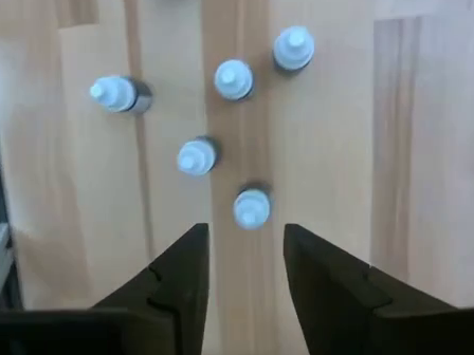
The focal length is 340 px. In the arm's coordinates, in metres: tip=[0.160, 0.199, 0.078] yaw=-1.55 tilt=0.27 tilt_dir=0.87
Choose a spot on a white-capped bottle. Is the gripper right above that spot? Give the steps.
White-capped bottle: at (197, 155)
Where the gripper would land: (260, 195)
Gap right in the image ≈ -0.029 m
Gap up in the image ≈ 0.019 m
Image right, in the arm's axes = (cos(yaw), sin(yaw)) = (cos(-1.55), sin(-1.55)) = (0.021, -1.000)
Image up, in the arm's axes = (-sin(yaw), cos(yaw)) = (1.000, 0.021)
Move = gap right · image right + gap up · image up = -0.029 · (0.021, -1.000) + 0.019 · (1.000, 0.021) = (0.018, 0.029) m
Goal = tip + move = (0.160, 0.199) + (0.018, 0.029) = (0.178, 0.228) m
Length of the move = √(0.018² + 0.029²) = 0.034 m
Lined up (within 0.02 m)? 0.034 ≥ 0.02, so no
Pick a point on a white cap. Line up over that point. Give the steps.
White cap: at (232, 74)
Where the gripper would land: (260, 195)
Gap right in the image ≈ -0.013 m
Gap up in the image ≈ 0.054 m
Image right, in the arm's axes = (cos(yaw), sin(yaw)) = (cos(-1.55), sin(-1.55)) = (0.021, -1.000)
Image up, in the arm's axes = (-sin(yaw), cos(yaw)) = (1.000, 0.021)
Move = gap right · image right + gap up · image up = -0.013 · (0.021, -1.000) + 0.054 · (1.000, 0.021) = (0.054, 0.014) m
Goal = tip + move = (0.160, 0.199) + (0.054, 0.014) = (0.214, 0.213) m
Length of the move = √(0.054² + 0.014²) = 0.056 m
Already lined up (within 0.02 m)? 0.056 ≥ 0.02, so no
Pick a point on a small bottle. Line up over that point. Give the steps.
Small bottle: at (122, 94)
Where the gripper would land: (260, 195)
Gap right in the image ≈ -0.068 m
Gap up in the image ≈ 0.047 m
Image right, in the arm's axes = (cos(yaw), sin(yaw)) = (cos(-1.55), sin(-1.55)) = (0.021, -1.000)
Image up, in the arm's axes = (-sin(yaw), cos(yaw)) = (1.000, 0.021)
Move = gap right · image right + gap up · image up = -0.068 · (0.021, -1.000) + 0.047 · (1.000, 0.021) = (0.046, 0.069) m
Goal = tip + move = (0.160, 0.199) + (0.046, 0.069) = (0.206, 0.268) m
Length of the move = √(0.046² + 0.069²) = 0.083 m
Already lined up (within 0.02 m)? 0.083 ≥ 0.02, so no
